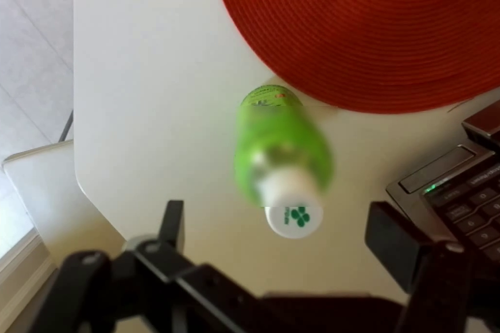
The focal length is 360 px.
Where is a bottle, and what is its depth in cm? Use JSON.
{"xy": [281, 158], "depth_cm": 19.3}
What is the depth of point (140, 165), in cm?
41.9
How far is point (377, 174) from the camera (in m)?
0.387
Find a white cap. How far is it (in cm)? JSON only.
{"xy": [288, 192], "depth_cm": 17.7}
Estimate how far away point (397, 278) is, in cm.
13.9
